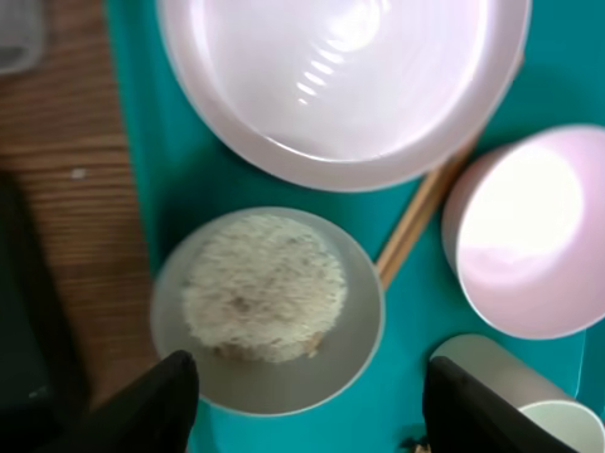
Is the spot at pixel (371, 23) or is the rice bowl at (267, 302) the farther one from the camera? the rice bowl at (267, 302)
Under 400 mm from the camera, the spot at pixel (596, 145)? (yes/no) yes
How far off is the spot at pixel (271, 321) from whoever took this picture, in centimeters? 25.3 cm
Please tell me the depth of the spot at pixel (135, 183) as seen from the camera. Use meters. 0.236 m
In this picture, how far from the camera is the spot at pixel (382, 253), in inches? 10.1 in
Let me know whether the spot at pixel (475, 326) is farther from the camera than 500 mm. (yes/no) no
